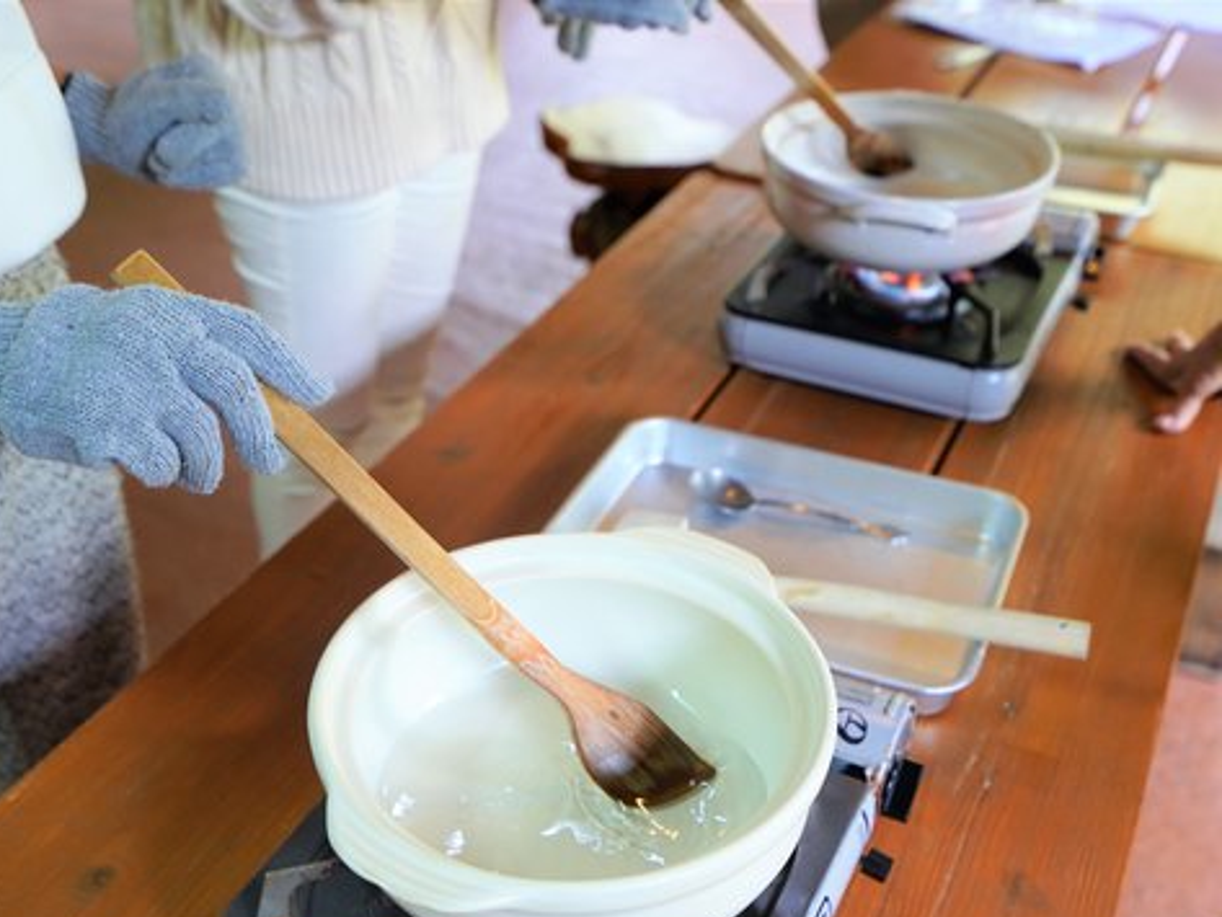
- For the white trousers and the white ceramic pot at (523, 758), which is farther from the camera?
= white trousers
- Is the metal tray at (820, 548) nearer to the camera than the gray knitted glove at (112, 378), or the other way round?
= gray knitted glove
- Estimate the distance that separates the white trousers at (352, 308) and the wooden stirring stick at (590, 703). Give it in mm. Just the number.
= 754
